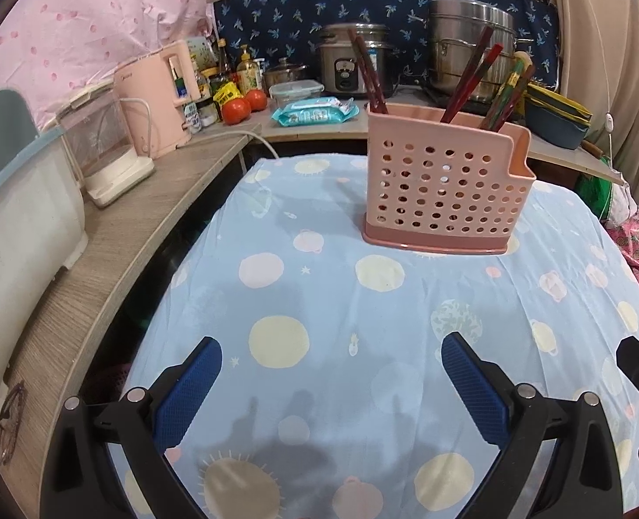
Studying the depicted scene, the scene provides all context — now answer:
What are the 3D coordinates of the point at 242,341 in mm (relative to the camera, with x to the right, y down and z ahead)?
(-68, 72, 224)

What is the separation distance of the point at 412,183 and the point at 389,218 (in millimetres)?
49

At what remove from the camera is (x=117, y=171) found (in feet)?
1.25

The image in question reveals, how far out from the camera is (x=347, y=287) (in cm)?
25.6

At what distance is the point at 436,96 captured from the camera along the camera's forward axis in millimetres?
620

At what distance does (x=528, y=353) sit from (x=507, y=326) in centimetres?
3.5

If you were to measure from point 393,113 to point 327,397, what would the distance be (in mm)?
273

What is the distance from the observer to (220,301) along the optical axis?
25.6cm

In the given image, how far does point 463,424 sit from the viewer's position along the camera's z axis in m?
0.15

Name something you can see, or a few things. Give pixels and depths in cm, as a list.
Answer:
- dark red chopsticks (467, 78): 15.4 cm
- pink utensil holder (438, 192): 24.0 cm

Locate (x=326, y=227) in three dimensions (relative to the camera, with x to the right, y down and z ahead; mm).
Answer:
(8, -38, 320)

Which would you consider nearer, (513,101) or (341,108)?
(513,101)

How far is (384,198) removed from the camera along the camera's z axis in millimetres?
262

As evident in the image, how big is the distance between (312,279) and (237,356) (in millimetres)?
103

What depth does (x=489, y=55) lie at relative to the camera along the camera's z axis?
0.13 meters

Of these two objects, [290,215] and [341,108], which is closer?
[290,215]

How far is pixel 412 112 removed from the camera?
0.787 feet

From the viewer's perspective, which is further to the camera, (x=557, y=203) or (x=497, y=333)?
(x=557, y=203)
